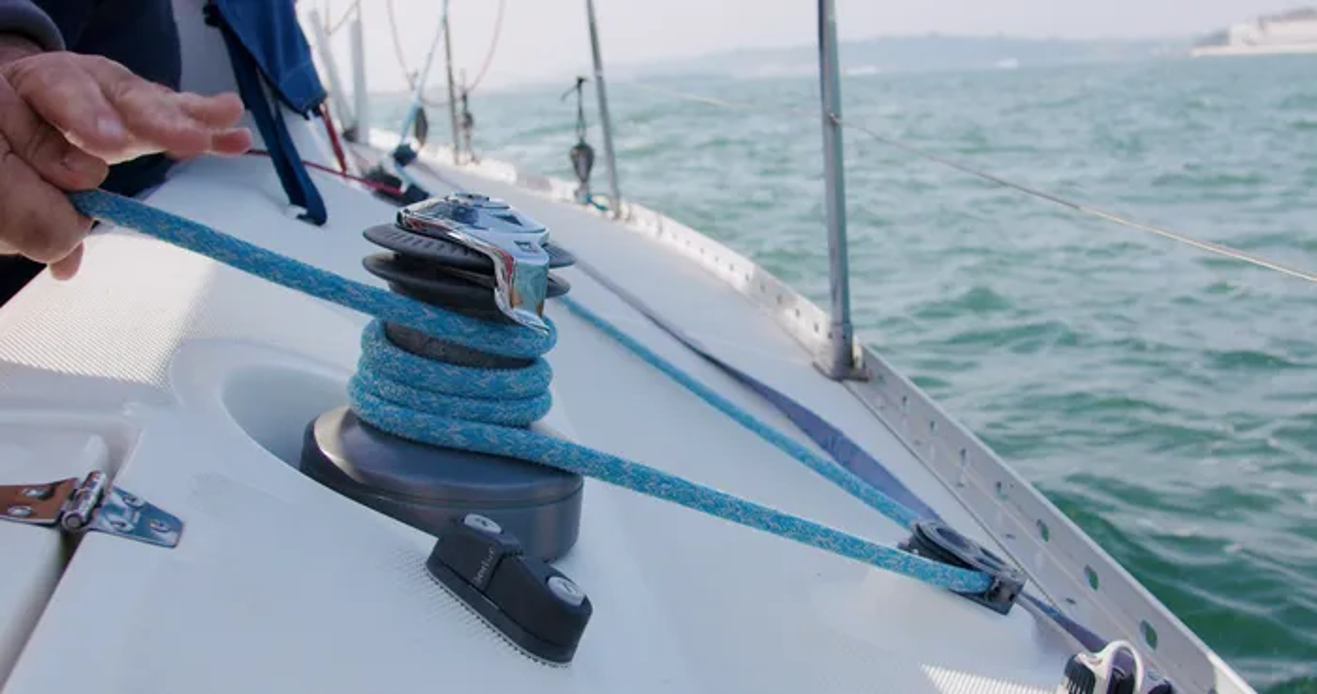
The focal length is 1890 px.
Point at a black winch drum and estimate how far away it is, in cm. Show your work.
Position in the image: (444, 484)
Edges: (305, 446), (580, 521)
Size in the image = √((580 - 305)² + (521 - 446)²) = 285 px
Actual size ≈ 15.3 cm
Distance = focal length × actual size / size in the image = 1890 × 15.3 / 285 = 101.5 cm
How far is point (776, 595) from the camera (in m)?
1.226
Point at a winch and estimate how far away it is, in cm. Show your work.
Position in the image: (475, 286)
Edges: (437, 535), (463, 192)
Size in the image = √((463 - 437)² + (535 - 192)²) = 344 px
Actual size ≈ 18.3 cm
Distance = focal length × actual size / size in the image = 1890 × 18.3 / 344 = 100.5 cm
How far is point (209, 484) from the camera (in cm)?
94.3
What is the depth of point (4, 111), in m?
0.840
